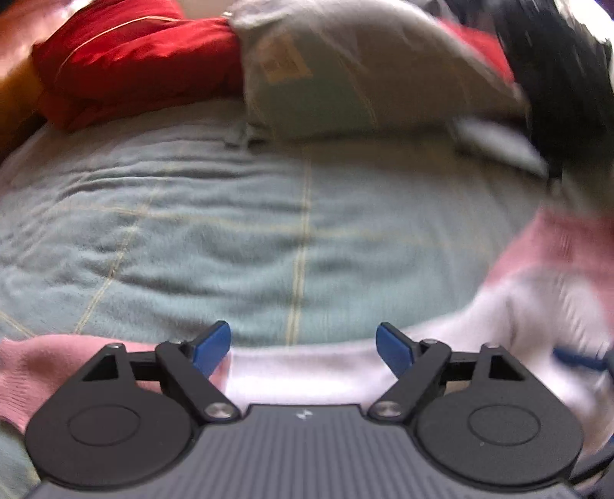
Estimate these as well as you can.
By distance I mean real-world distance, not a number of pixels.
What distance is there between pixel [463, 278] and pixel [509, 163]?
22.8 cm
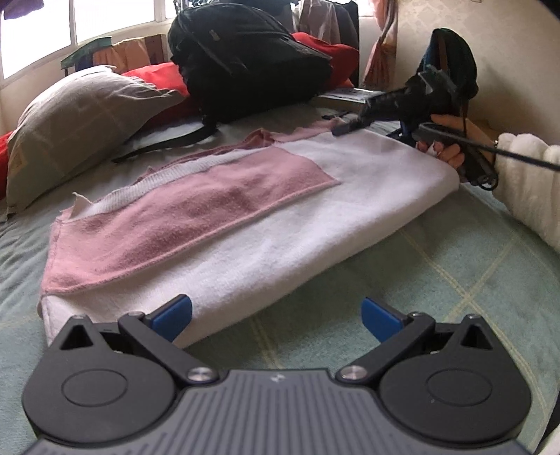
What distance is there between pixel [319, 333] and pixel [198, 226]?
13.7 cm
